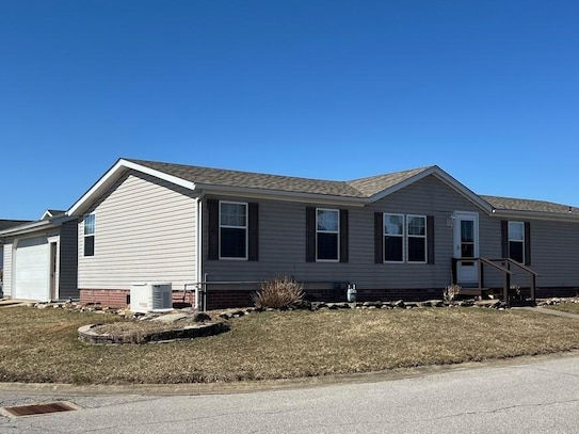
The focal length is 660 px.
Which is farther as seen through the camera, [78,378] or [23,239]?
[23,239]

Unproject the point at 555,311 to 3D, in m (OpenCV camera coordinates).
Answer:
(7.76, 2.77, 18.90)

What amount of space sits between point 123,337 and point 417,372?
5611 millimetres

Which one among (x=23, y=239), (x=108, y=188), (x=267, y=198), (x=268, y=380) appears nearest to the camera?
(x=268, y=380)

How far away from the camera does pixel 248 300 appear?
18.0 m

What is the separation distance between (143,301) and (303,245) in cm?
489

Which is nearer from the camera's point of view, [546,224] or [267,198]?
[267,198]

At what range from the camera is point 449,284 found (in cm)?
2187

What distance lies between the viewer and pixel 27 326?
53.1ft

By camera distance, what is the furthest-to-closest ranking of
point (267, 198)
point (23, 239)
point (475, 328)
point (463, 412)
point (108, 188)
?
point (23, 239) → point (108, 188) → point (267, 198) → point (475, 328) → point (463, 412)

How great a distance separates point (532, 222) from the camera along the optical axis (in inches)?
957

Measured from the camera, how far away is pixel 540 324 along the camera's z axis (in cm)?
1604

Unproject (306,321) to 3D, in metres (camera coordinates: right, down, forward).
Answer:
(0.39, 2.41, 15.04)

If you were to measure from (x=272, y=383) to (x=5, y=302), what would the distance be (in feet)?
67.8

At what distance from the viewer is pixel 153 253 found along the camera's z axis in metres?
19.5

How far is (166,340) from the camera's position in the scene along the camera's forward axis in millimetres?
12847

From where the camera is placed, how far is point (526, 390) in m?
9.03

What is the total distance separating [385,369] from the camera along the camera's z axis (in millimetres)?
11009

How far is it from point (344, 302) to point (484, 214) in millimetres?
7007

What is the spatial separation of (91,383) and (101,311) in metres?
9.29

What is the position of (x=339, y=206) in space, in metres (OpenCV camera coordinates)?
(1.52, -0.32, 19.82)

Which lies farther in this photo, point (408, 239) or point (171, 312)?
point (408, 239)

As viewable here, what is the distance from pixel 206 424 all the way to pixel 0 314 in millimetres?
15775
